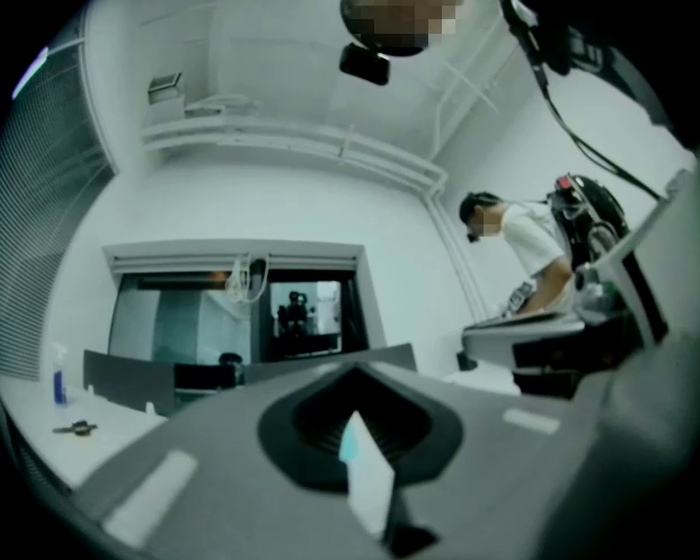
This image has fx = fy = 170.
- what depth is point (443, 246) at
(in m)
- The depth is 1.72 m.
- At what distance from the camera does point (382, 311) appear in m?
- Somewhere near 1.09 m.
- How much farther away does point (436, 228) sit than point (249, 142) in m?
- Roughly 0.67 m farther from the camera.
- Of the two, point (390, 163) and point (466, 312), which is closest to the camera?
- It's point (466, 312).
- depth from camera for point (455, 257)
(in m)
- It's about 1.62 m away.
